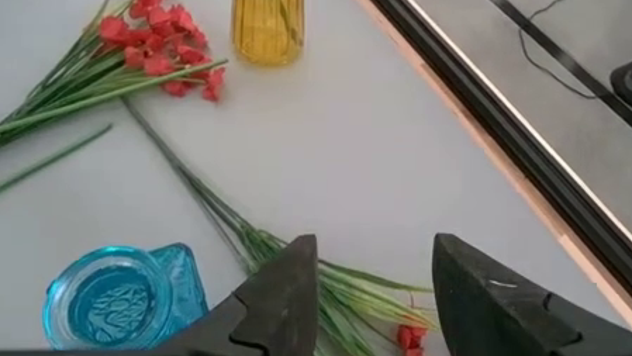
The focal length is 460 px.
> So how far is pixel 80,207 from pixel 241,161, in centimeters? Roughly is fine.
12 centimeters
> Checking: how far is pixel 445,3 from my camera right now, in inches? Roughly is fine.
82 inches
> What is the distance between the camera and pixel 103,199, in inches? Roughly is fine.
13 inches
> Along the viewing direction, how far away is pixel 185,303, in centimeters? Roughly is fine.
21 centimeters
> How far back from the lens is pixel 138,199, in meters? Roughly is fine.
0.34 meters
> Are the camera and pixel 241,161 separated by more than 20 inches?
no
